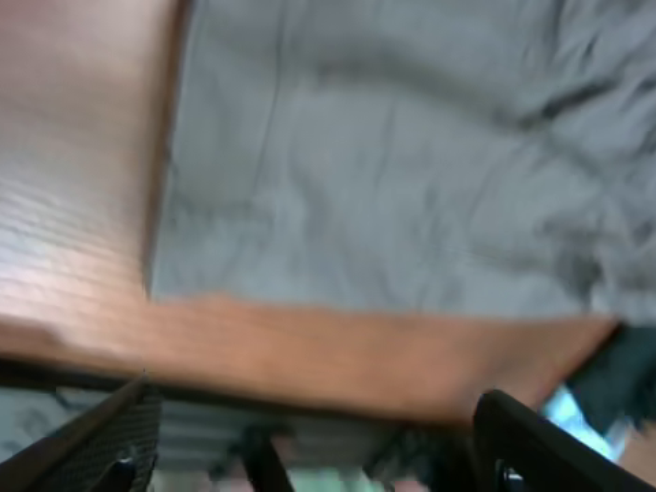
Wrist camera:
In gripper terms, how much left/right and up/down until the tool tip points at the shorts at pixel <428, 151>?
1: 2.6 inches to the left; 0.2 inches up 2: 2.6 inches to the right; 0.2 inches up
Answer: 2
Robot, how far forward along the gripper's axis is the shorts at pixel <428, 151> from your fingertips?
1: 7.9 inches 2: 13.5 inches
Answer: 1
